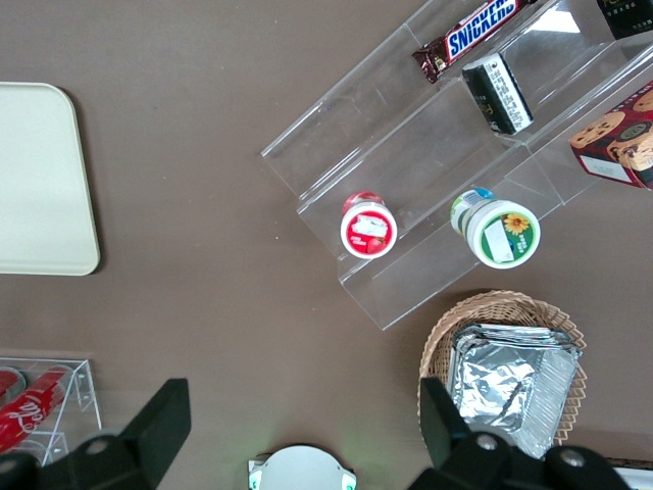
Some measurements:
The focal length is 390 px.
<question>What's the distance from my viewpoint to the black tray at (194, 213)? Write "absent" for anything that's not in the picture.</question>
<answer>absent</answer>
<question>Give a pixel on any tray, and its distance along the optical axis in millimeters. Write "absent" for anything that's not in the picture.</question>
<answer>(40, 180), 547 mm</answer>
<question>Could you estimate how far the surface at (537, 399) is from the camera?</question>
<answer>567 mm.</answer>
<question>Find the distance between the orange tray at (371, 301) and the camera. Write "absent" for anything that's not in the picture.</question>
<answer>absent</answer>
